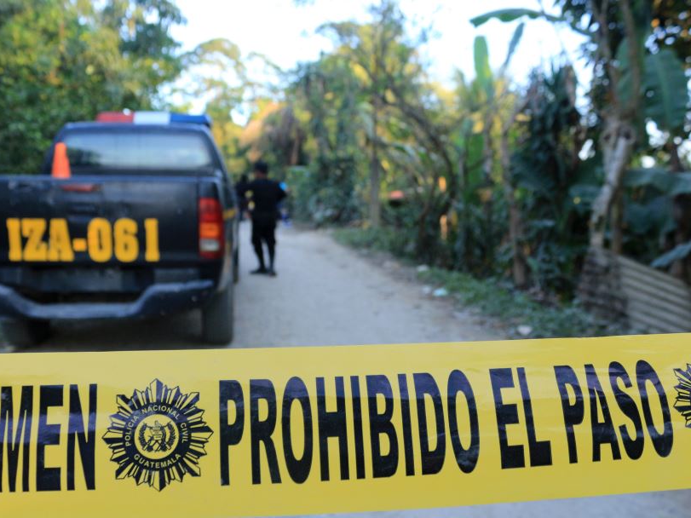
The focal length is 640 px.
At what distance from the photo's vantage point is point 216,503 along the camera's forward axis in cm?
168

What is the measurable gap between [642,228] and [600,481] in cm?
651

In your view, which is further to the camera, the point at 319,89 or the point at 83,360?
the point at 319,89

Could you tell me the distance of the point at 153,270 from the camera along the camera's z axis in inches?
179

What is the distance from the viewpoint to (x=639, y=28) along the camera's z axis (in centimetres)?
672

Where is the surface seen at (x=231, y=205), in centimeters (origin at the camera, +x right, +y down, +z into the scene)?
(-111, -52, 614)

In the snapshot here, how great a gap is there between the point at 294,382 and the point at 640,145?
266 inches

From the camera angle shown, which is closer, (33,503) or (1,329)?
(33,503)

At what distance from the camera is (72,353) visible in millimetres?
1759

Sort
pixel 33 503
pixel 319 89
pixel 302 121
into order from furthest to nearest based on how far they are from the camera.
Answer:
pixel 302 121 → pixel 319 89 → pixel 33 503

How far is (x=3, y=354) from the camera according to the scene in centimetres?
173

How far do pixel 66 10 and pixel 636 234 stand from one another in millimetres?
9596

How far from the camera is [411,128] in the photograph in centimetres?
1156

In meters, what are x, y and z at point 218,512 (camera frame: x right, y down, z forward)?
(-0.34, 0.67, 1.69)

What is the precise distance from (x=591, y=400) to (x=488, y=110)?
942 cm

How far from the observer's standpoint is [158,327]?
615 centimetres

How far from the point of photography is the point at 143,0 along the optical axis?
1192 cm

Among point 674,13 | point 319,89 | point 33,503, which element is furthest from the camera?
point 319,89

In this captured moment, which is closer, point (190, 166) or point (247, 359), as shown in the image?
point (247, 359)

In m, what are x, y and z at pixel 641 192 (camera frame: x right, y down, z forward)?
(4.01, -0.90, 8.64)

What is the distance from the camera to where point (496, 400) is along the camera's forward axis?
72.6 inches

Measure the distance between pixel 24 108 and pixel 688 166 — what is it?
998 cm

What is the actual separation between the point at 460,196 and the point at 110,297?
6771mm
